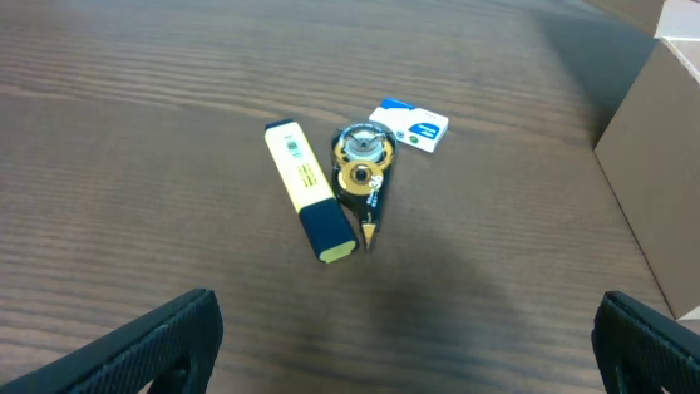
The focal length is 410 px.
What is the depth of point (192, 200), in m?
0.26
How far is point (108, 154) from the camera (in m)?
0.28
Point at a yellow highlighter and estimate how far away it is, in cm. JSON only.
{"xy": [324, 223], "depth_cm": 23.9}
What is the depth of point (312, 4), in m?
0.43
